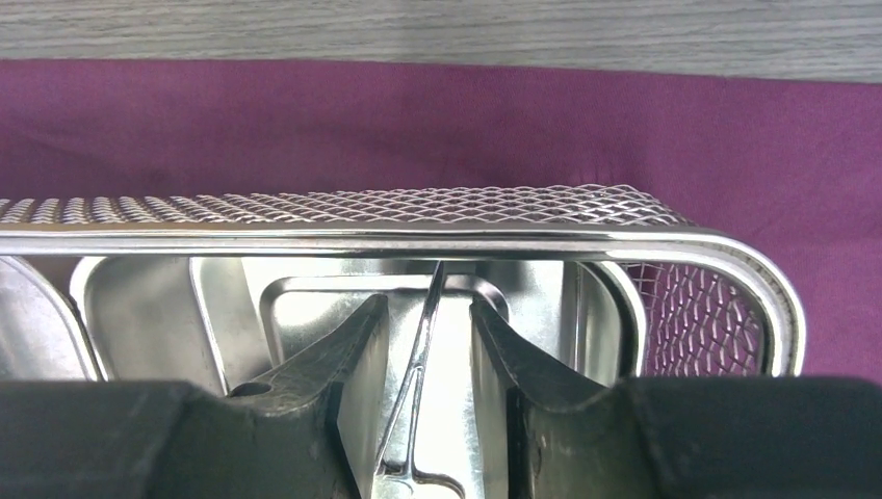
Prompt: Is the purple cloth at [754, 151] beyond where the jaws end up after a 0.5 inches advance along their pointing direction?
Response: yes

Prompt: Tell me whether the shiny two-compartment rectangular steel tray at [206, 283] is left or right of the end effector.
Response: For the shiny two-compartment rectangular steel tray, it's left.

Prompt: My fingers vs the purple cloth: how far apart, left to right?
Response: My estimate is 4 inches to the right.

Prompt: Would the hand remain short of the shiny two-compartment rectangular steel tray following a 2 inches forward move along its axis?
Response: no

